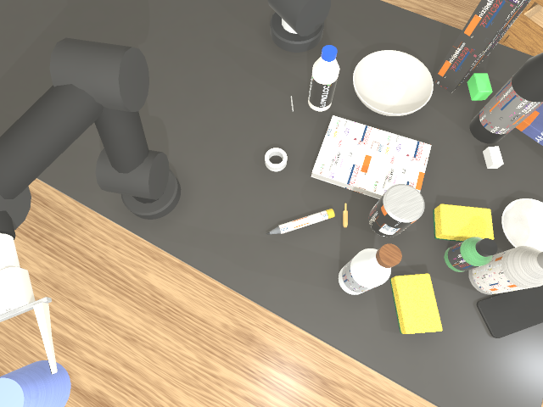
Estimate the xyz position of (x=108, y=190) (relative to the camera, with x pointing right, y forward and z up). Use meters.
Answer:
(-0.297, 0.624, 0.024)

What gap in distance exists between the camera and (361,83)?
2.699 ft

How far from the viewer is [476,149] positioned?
2.533 feet

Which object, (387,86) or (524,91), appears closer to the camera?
(524,91)

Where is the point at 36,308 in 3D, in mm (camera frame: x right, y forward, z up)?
(-314, 457, -140)

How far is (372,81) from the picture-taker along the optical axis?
0.835 metres

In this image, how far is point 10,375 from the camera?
406 mm

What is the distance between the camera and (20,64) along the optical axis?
0.871 m

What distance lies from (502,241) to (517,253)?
0.157 meters

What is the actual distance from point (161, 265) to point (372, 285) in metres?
1.243

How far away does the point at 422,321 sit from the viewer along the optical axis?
615 mm

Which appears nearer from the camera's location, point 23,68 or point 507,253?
point 507,253

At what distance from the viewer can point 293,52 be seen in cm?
87.0

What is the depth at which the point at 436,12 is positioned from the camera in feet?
6.883

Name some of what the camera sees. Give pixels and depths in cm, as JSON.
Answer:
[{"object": "block", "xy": [479, 86], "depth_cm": 79.1}, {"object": "bottle", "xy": [470, 253], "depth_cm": 60.7}]

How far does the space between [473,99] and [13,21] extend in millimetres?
1202

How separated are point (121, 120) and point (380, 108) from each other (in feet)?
1.872

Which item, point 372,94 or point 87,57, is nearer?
point 87,57
